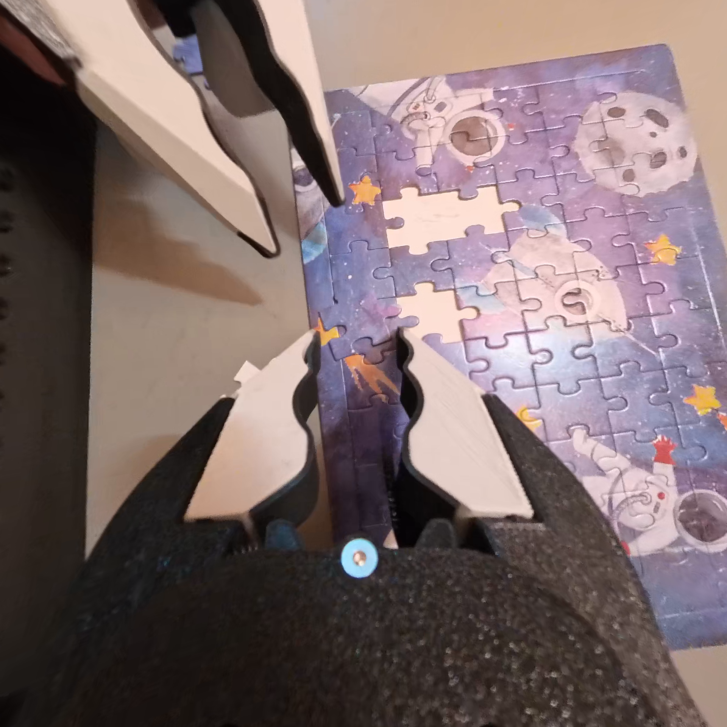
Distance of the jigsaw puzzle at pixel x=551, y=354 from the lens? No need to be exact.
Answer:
I'd say 6 in.
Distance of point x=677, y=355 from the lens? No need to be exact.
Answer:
I'd say 6 in.
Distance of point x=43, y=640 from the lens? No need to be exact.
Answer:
I'd say 5 in.
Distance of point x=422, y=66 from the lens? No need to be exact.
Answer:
I'd say 7 in.
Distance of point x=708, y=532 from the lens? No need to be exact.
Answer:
I'd say 6 in.
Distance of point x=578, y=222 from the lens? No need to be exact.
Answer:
I'd say 6 in.
